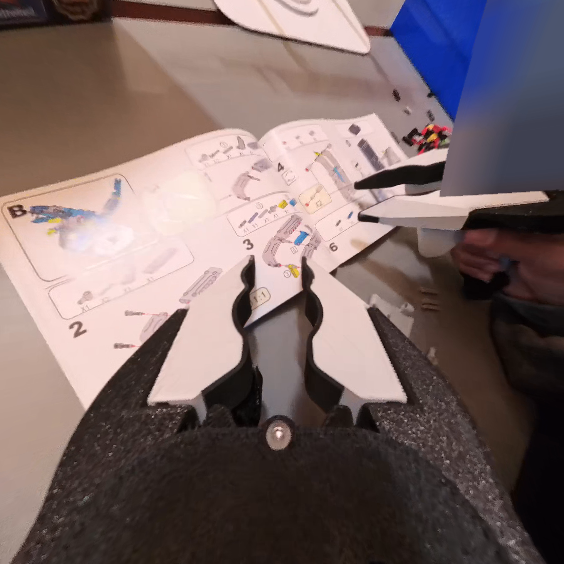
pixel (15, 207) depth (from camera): 12.5 cm
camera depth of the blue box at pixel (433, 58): 35.6 cm
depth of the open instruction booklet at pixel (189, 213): 15.0 cm
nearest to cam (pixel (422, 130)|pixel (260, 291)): pixel (260, 291)
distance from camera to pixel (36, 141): 14.0 cm
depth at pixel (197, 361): 7.2 cm
